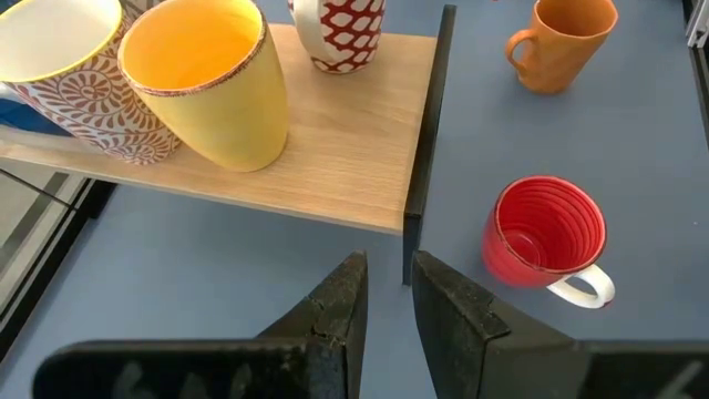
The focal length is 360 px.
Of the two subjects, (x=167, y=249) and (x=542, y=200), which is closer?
(x=542, y=200)

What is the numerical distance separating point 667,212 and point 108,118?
1.755 ft

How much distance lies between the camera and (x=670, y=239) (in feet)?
1.243

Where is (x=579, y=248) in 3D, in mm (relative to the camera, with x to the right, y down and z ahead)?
(193, 40, 309)

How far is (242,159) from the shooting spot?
25.8 cm

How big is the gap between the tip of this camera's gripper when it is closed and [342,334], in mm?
51

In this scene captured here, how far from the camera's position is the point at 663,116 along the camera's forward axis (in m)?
0.447

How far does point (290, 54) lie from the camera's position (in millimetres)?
337

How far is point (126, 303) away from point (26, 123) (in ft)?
0.720

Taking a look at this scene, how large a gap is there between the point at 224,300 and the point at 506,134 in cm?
39.1

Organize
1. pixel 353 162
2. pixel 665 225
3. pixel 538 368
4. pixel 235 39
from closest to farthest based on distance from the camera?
1. pixel 538 368
2. pixel 235 39
3. pixel 353 162
4. pixel 665 225

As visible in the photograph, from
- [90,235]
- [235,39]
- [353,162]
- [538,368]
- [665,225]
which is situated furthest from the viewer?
[90,235]

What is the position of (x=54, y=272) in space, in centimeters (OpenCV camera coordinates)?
(-35.7, 8.2, 41.8)

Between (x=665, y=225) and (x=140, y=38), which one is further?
(x=665, y=225)

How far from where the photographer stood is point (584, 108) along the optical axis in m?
0.462

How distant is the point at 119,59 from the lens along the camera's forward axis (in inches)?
7.84

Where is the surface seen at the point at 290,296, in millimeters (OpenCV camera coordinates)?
(-72, 100, 385)

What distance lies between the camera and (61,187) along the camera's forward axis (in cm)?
41.2

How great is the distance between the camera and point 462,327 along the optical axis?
66 millimetres

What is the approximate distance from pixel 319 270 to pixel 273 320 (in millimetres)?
70

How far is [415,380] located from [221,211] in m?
0.291

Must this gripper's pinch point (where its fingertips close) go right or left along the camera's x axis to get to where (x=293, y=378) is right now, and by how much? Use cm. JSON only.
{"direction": "left", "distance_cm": 1.7}

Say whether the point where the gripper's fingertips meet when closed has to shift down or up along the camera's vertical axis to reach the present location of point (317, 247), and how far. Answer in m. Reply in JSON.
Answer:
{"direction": "down", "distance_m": 0.032}

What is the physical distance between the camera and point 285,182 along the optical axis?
275 mm

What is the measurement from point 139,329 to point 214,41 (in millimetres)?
315

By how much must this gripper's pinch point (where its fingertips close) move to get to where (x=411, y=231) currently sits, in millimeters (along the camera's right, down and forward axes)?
(26, 0, 129)

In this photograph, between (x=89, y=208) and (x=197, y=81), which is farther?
(x=89, y=208)
